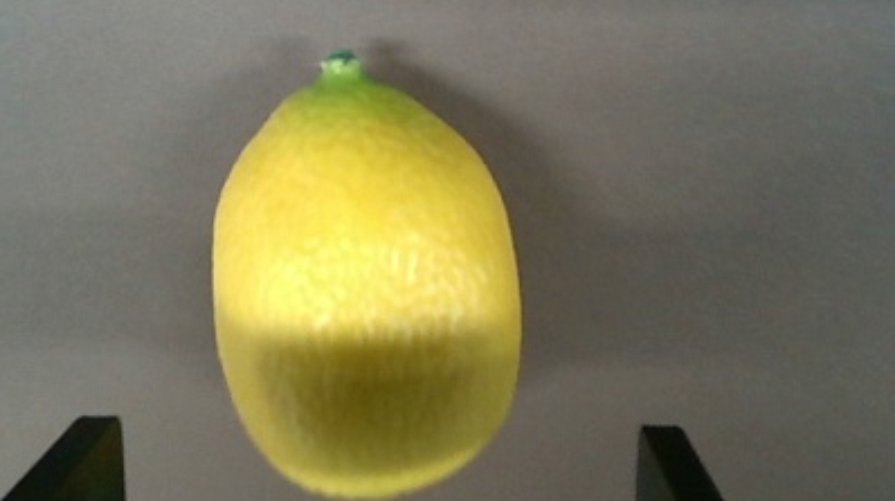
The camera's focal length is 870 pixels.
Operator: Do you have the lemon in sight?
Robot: yep
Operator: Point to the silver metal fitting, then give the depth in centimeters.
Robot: no silver metal fitting visible
